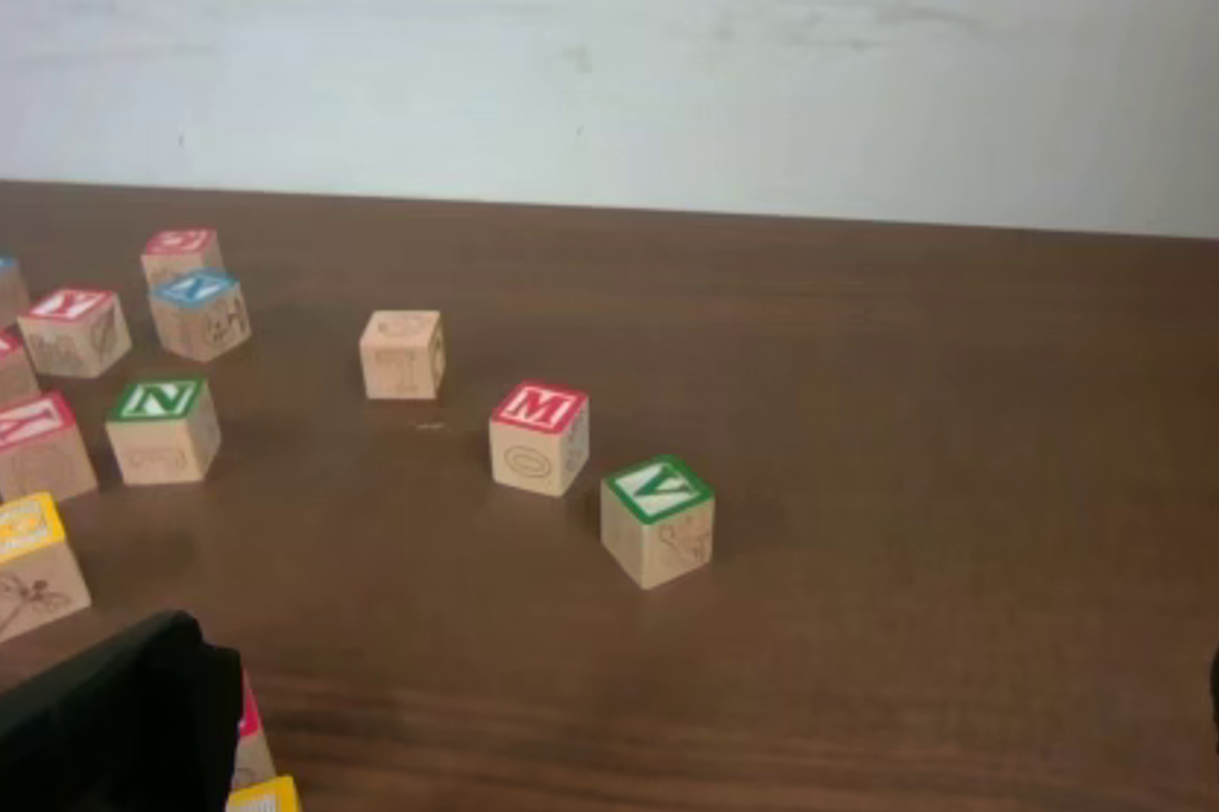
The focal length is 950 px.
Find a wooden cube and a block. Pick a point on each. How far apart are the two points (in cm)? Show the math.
Wooden cube: pixel (13, 558), depth ≈ 29.9 cm
Block: pixel (540, 423), depth ≈ 37.1 cm
Offset in the image plane ≈ 16.2 cm
Depth offset = 37.1 − 29.9 = 7.2 cm
Distance = √(offset in the image plane² + depth offset²) = √(16.2² + 7.2²) = 17.7 cm
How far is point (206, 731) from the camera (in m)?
0.088
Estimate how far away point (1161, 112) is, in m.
0.585
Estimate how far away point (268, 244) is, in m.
0.568
